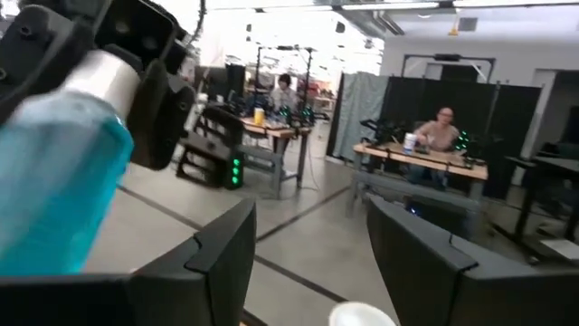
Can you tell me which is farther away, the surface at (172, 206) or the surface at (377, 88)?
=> surface at (377, 88)
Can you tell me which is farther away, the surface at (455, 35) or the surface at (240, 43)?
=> surface at (240, 43)
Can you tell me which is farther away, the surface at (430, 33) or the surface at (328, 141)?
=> surface at (328, 141)
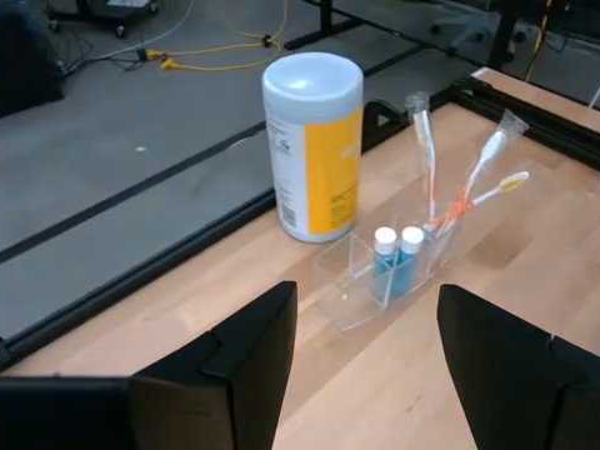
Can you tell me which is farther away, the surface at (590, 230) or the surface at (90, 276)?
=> surface at (90, 276)
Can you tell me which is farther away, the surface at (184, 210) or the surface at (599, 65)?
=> surface at (599, 65)
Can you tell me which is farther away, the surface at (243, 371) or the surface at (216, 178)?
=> surface at (216, 178)
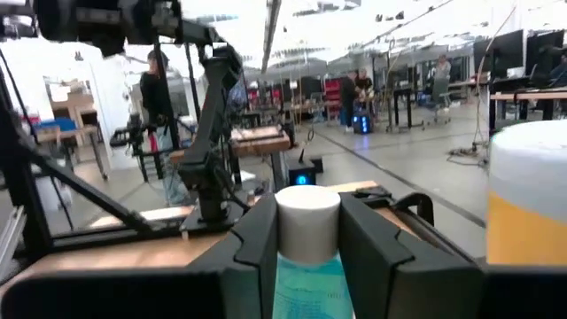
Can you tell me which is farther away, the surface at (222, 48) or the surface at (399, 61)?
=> surface at (399, 61)
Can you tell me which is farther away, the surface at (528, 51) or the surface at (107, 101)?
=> surface at (107, 101)
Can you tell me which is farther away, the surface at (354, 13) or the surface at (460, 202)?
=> surface at (354, 13)
